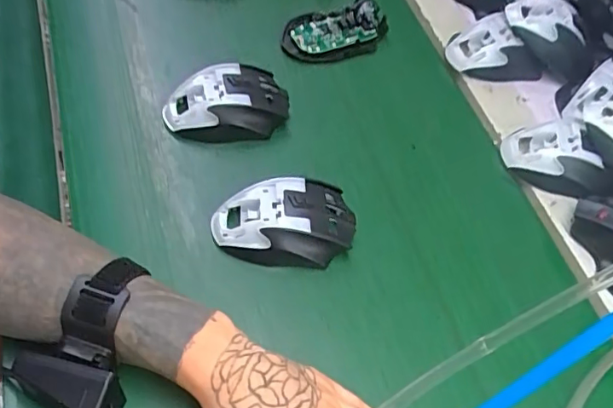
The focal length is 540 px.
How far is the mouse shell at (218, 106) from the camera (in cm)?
50.7
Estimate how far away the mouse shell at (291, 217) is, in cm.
44.4
